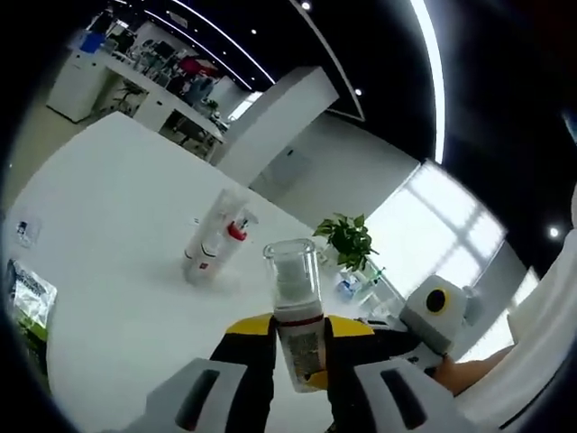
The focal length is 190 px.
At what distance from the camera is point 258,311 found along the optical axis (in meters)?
0.403

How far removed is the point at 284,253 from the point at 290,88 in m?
2.805

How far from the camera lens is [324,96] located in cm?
238.3

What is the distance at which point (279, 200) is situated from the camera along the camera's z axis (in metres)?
3.296

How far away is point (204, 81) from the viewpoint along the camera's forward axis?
8.626 ft

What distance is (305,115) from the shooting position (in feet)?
8.278

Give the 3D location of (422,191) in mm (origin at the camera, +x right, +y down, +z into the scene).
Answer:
(1753, -521, 2221)

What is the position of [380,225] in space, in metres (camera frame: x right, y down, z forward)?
(1.134, -0.052, 2.413)

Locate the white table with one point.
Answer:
(109, 234)

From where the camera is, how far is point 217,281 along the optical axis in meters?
0.376

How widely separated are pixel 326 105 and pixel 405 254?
2.481m

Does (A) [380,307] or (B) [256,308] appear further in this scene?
(A) [380,307]

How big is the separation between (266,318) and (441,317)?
156 millimetres

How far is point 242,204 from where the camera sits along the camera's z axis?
0.324 m

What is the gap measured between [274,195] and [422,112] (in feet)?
9.268

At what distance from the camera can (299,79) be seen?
6.869ft

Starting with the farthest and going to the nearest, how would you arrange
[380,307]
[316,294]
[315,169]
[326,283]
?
[315,169], [380,307], [326,283], [316,294]

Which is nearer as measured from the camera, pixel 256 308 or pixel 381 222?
pixel 256 308
